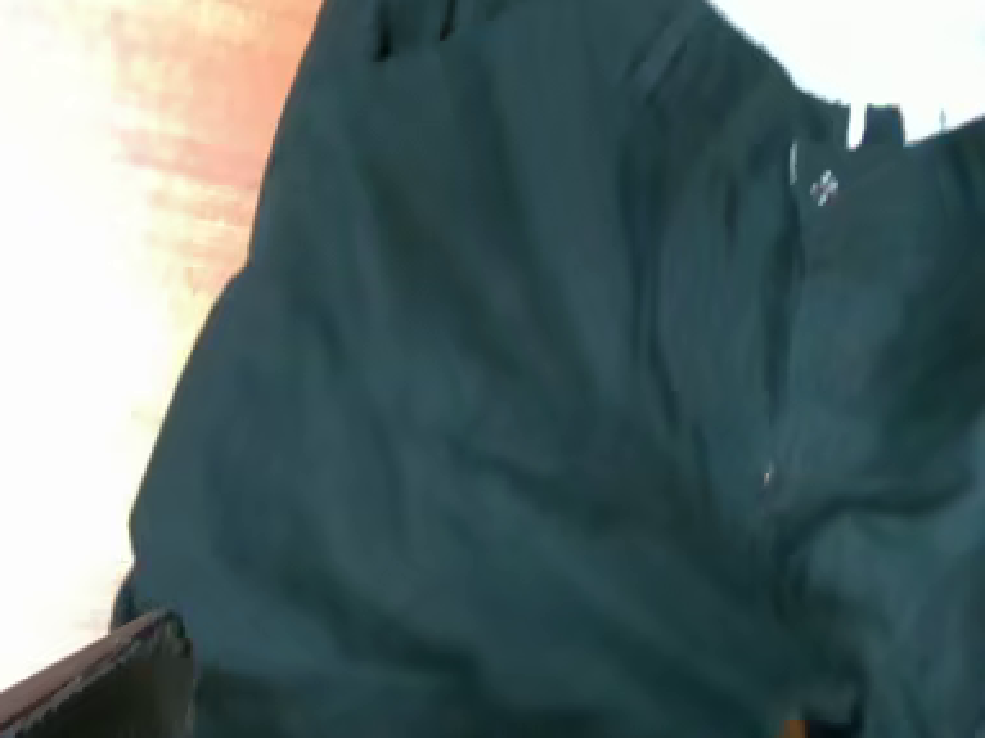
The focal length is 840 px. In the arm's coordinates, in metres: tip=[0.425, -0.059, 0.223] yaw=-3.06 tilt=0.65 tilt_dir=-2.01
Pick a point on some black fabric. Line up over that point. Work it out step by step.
Black fabric: at (651, 446)
Where the gripper would land: (393, 515)
Offset right in the picture ≈ 0.102 m
Offset up in the picture ≈ 0.025 m
Picture right, in the arm's axes = (cos(yaw), sin(yaw)) = (cos(-3.06), sin(-3.06)) = (-0.997, -0.082)
Picture up, in the arm's axes = (-sin(yaw), cos(yaw)) = (0.082, -0.997)
Move = offset right × picture right + offset up × picture up = 0.102 × (-0.997, -0.082) + 0.025 × (0.082, -0.997) = (-0.100, -0.033) m
Goal = tip + move = (0.425, -0.059) + (-0.100, -0.033) = (0.325, -0.092) m
Length of the move = √((-0.100)² + (-0.033)²) = 0.105 m
Lined up before moving (within 0.02 m)? 0.105 ≥ 0.02, so no
